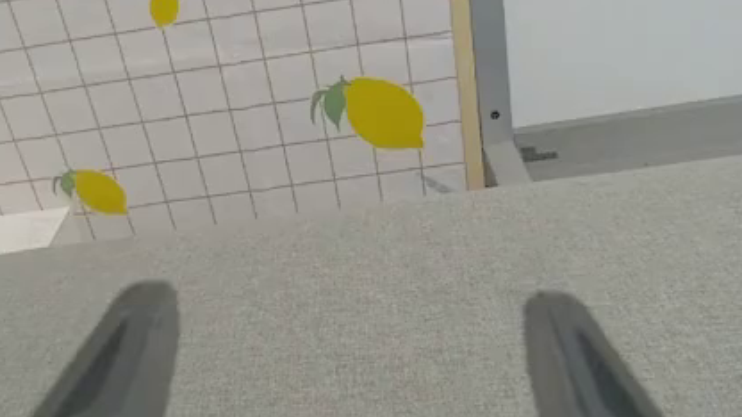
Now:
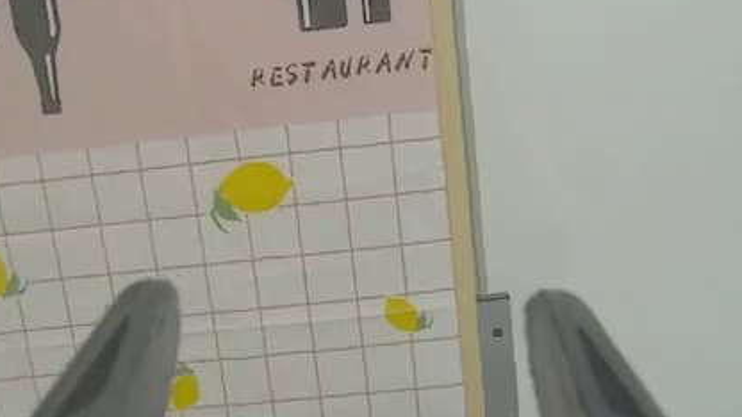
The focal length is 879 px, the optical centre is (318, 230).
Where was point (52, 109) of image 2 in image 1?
out of view
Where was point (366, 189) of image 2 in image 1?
out of view
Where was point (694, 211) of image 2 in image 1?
out of view
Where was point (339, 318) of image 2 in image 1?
out of view
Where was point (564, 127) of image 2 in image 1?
out of view
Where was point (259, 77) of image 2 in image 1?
out of view
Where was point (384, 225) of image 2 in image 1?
out of view
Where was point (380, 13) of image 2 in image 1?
out of view
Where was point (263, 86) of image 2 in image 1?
out of view
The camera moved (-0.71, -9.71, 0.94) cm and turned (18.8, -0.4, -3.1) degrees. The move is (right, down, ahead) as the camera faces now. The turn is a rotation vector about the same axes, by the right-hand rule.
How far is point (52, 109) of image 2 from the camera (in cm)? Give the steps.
In image 1: out of view, so can't triangulate
Estimated depth ≈ 80.0 cm
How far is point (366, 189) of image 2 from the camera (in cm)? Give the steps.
In image 1: out of view, so can't triangulate
Estimated depth ≈ 79.5 cm
